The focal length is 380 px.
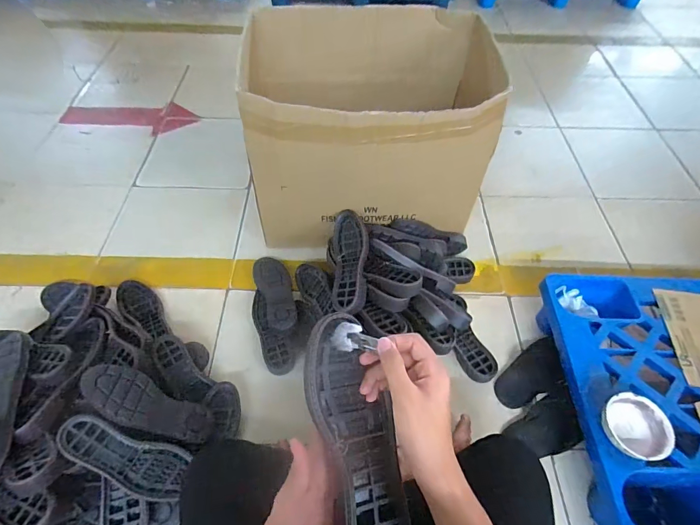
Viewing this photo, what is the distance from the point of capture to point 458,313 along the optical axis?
3.024 feet

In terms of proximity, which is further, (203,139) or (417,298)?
(203,139)

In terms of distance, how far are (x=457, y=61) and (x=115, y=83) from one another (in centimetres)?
144.6

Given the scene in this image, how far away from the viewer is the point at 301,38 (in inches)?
40.61

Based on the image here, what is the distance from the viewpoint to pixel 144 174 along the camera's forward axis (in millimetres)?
1316

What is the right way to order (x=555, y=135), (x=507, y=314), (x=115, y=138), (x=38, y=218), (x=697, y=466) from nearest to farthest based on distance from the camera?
(x=697, y=466)
(x=507, y=314)
(x=38, y=218)
(x=115, y=138)
(x=555, y=135)

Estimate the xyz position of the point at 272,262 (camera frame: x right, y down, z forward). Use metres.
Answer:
(-0.221, 0.001, 1.064)

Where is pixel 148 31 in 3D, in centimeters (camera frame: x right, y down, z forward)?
(-97.2, -111.9, 181.6)

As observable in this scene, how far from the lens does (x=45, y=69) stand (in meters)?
1.616

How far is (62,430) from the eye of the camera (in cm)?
67.7

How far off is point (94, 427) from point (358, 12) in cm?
114.7

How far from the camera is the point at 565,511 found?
0.802m

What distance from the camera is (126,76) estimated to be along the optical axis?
166.5cm

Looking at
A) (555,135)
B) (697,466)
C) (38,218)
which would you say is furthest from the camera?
(555,135)

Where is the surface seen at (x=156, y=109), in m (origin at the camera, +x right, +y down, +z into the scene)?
(-0.776, -0.613, 1.502)

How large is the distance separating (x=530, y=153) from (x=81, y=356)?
5.098 feet

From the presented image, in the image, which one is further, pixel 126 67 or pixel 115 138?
pixel 126 67

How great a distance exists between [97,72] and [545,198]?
1952 mm

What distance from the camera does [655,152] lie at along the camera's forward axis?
1.562 m

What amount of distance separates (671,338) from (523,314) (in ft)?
1.103

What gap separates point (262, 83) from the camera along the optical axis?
1089 mm

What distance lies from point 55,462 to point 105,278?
584 mm
